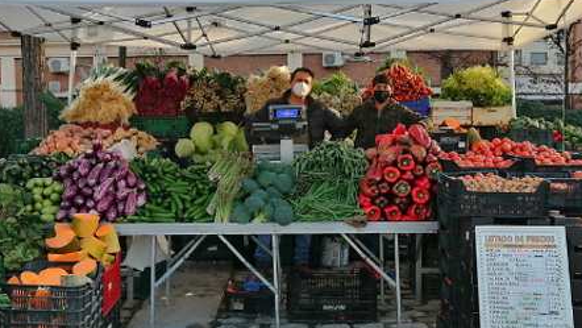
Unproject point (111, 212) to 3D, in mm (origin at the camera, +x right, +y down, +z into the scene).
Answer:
(-1556, 422, 5752)

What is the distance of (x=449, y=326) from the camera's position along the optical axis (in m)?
5.20

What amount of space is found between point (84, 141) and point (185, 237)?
2.37 metres

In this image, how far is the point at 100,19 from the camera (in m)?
8.35

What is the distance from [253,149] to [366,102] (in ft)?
5.58

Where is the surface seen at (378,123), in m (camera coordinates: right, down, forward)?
(0.95, -0.45, 7.38)

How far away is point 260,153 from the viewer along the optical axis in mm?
6465

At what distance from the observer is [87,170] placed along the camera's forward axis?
5.79 meters

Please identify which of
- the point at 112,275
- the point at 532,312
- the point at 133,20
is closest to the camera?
the point at 532,312

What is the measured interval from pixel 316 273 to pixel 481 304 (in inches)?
77.1

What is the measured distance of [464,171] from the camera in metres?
5.59

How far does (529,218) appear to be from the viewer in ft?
15.8

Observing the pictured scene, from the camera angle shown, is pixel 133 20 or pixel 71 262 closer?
pixel 71 262

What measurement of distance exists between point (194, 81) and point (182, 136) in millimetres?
793

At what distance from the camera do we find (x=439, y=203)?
5567 millimetres

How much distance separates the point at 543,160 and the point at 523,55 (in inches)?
1482

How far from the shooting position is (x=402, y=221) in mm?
5712

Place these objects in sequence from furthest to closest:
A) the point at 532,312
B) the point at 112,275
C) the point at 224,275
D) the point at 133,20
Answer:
the point at 224,275
the point at 133,20
the point at 112,275
the point at 532,312

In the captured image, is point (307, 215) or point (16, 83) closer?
point (307, 215)

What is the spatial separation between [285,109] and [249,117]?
1498 millimetres

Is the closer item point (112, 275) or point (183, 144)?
point (112, 275)

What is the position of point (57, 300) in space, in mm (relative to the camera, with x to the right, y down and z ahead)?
(-1470, 861, 4170)

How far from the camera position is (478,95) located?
8.51m
